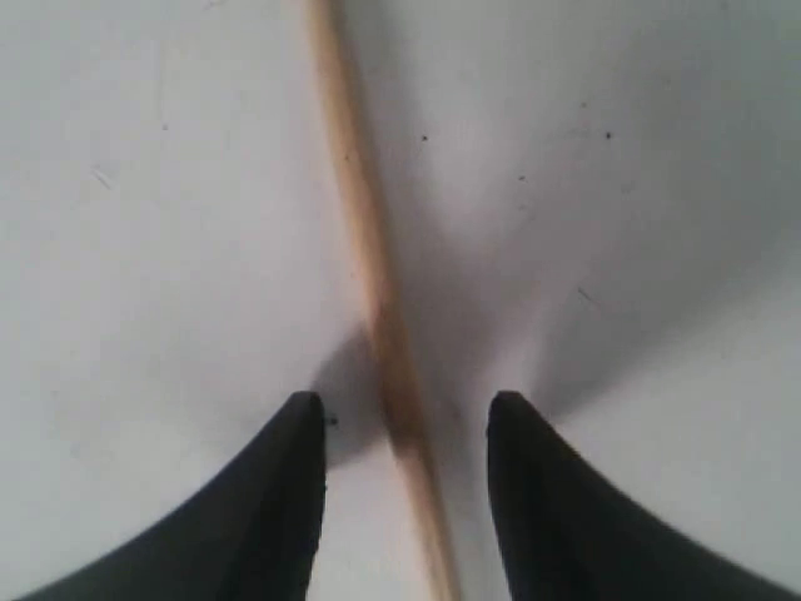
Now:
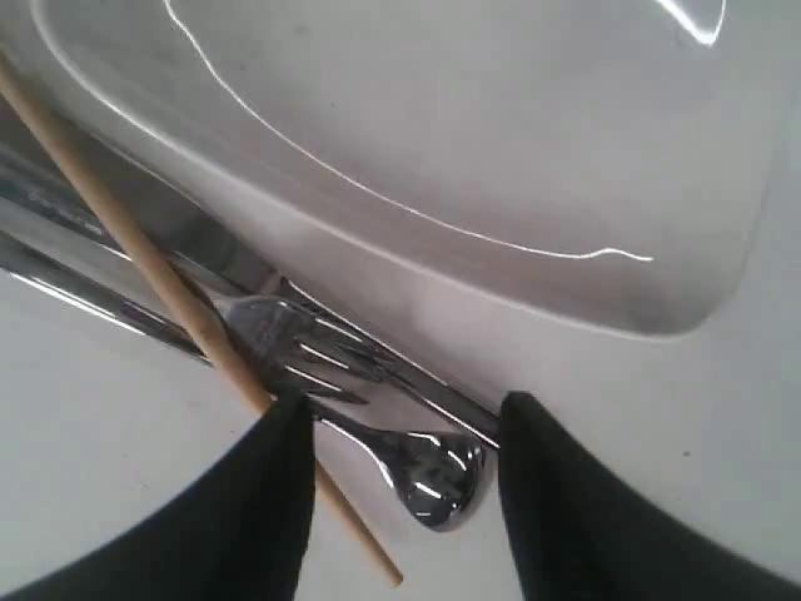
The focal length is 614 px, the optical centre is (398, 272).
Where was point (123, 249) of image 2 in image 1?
out of view
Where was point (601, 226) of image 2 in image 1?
out of view
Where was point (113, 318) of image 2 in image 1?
out of view
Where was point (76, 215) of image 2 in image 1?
out of view
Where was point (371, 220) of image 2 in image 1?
out of view
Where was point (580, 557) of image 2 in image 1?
on the gripper
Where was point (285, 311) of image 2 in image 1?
out of view
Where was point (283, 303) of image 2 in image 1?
out of view
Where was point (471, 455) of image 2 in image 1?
out of view
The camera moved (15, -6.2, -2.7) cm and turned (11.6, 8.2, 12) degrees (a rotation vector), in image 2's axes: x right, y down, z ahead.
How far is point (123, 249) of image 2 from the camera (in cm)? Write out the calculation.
In image 1: out of view, so can't triangulate
Depth by eye ≈ 17.5 cm
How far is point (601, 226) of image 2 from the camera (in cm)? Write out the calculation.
In image 1: out of view, so can't triangulate
Depth by eye ≈ 22.0 cm
